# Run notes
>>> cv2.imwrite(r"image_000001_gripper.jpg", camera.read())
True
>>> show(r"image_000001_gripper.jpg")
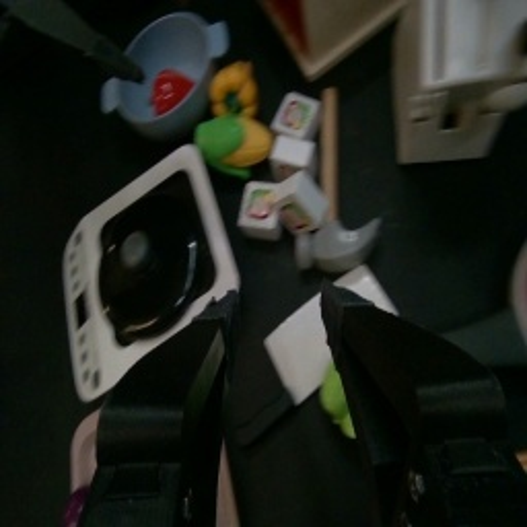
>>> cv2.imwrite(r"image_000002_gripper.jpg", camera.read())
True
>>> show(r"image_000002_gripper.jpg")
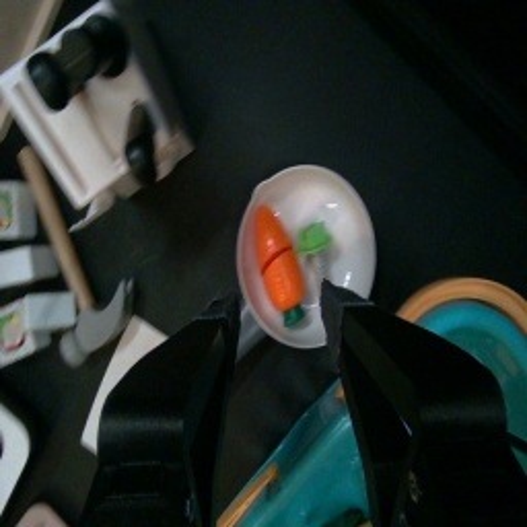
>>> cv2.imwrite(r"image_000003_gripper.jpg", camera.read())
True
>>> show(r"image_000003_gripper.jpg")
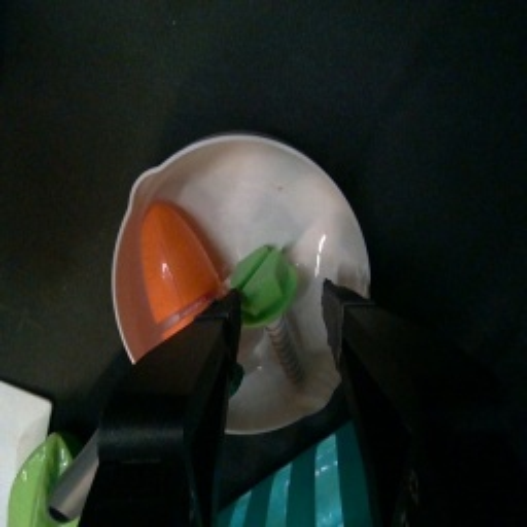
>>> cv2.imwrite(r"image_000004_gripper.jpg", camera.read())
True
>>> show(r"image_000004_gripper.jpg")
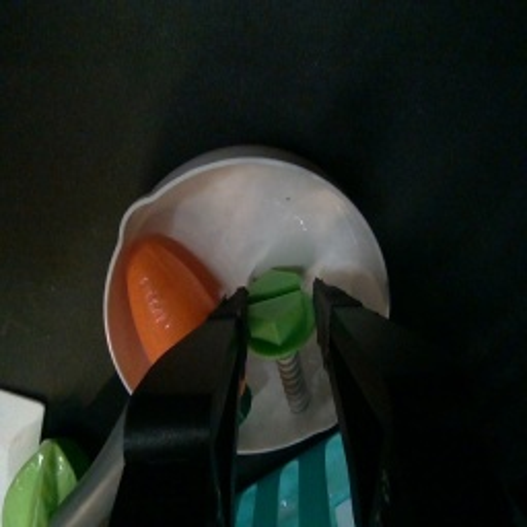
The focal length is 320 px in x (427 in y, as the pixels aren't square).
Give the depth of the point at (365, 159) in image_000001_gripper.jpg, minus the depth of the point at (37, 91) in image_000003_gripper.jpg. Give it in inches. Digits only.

7.6

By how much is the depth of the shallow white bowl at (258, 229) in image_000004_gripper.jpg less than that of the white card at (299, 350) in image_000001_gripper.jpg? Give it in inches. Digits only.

6.0

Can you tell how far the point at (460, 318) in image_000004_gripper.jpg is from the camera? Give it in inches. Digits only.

6.5

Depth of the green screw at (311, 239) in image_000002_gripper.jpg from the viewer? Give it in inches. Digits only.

11.0

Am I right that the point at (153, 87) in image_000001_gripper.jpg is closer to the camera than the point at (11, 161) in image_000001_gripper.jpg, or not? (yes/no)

yes

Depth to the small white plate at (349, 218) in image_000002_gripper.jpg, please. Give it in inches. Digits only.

11.2

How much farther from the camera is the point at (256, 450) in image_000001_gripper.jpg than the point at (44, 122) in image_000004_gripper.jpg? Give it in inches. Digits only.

5.9

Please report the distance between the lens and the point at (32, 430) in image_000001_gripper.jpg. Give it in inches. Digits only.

13.0

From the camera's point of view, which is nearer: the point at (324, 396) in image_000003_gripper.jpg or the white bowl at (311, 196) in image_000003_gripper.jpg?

white bowl at (311, 196) in image_000003_gripper.jpg

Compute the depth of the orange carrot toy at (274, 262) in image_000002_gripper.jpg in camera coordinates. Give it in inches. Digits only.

10.7

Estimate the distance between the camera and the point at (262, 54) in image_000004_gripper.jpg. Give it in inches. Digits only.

4.5

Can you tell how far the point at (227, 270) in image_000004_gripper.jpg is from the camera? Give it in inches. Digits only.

5.4

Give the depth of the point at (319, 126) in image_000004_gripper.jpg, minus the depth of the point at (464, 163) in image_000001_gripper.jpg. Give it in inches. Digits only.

-7.0

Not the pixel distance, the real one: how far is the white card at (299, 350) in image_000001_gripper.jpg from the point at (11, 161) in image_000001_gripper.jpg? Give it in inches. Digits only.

19.5

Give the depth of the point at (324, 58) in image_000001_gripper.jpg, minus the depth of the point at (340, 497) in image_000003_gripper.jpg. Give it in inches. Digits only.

8.7

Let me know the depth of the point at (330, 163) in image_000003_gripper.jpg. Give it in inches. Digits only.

5.9

